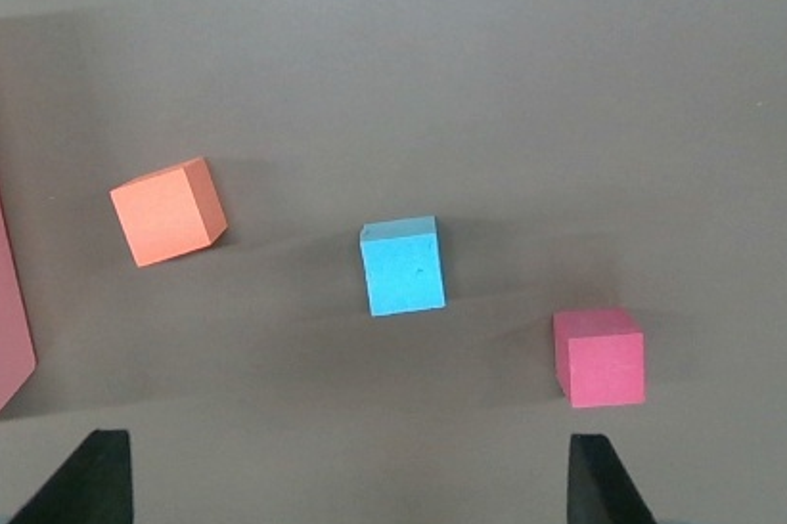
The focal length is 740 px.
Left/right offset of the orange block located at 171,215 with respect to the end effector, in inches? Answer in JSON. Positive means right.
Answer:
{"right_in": -6.4}
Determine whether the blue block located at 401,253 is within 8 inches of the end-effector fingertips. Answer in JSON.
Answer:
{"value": false}
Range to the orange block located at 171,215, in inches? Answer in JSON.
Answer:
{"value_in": 21.8}
